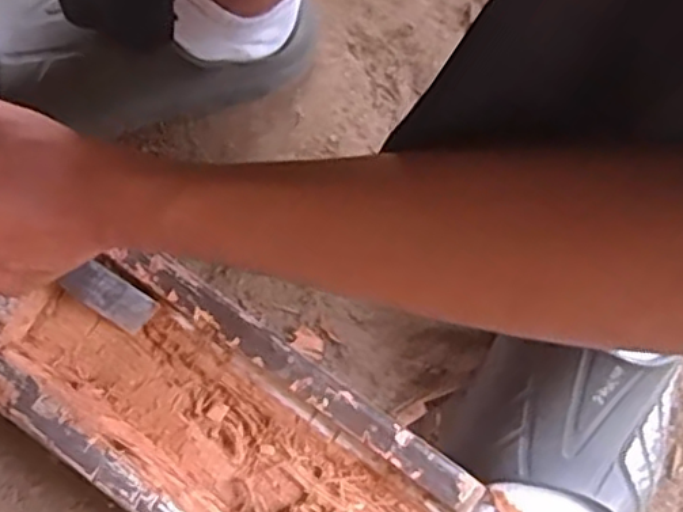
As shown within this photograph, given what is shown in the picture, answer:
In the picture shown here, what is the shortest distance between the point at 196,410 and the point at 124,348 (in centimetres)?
6.0

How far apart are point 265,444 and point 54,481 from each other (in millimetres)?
141

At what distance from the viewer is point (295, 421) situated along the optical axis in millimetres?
466

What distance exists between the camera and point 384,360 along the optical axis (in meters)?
0.539

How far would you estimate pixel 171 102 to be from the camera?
536 millimetres

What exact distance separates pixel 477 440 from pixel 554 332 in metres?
0.230

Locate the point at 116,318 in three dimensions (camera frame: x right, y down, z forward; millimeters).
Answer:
(-136, 37, 462)

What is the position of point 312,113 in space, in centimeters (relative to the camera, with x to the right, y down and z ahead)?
(-2.4, -9.9, 58.9)

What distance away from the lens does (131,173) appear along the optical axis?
0.355 meters

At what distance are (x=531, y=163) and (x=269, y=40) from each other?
301 millimetres

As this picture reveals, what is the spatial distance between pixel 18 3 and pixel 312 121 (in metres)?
0.214

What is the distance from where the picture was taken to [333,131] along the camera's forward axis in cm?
58.9

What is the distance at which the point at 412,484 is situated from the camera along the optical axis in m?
0.465

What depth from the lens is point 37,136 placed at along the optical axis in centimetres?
36.5

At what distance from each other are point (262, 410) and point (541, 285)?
22.7cm

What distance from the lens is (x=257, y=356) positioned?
0.464 meters

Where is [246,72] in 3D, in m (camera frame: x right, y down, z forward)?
(-0.068, -0.123, 0.559)

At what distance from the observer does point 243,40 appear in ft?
1.702

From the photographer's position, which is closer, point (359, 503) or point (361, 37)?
point (359, 503)
